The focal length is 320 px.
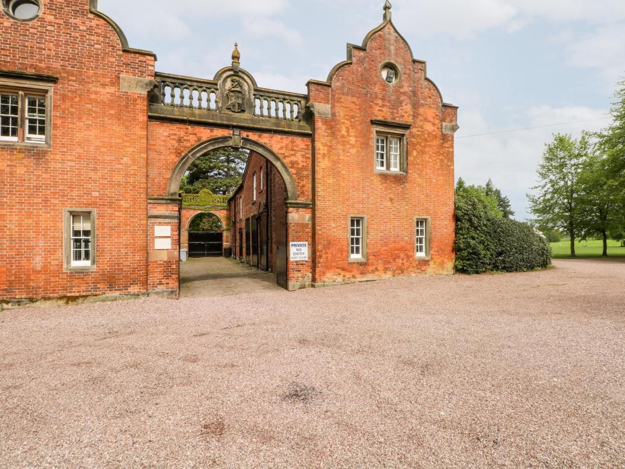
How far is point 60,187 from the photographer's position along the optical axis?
29.1 ft

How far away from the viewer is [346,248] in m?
11.9

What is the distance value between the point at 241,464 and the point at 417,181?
12320mm

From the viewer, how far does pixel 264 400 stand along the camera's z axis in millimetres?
3686

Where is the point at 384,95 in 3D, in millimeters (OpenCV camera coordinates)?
(2803, -5413, 12562)

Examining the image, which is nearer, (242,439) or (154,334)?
(242,439)

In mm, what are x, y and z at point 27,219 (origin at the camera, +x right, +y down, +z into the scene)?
(-7621, -398, 8633)

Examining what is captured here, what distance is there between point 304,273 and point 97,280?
248 inches

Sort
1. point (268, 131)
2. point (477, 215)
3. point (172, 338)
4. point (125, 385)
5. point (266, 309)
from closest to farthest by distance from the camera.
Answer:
point (125, 385) → point (172, 338) → point (266, 309) → point (268, 131) → point (477, 215)

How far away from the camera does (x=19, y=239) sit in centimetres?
859

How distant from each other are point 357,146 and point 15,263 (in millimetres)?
10962

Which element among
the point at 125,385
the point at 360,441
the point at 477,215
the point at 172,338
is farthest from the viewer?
the point at 477,215

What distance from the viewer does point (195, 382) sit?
4.19 m

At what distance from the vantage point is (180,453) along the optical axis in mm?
2787

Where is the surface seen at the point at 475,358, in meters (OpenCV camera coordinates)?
(2.44, 1.85, 4.82)

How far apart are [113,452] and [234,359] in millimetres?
2234

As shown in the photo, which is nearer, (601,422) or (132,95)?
(601,422)

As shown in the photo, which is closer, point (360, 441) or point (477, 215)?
point (360, 441)

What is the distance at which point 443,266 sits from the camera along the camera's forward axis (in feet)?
45.1

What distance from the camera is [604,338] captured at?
221 inches

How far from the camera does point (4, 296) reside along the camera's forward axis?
849cm

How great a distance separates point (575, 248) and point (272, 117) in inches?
1892

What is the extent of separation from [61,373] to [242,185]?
21890 millimetres
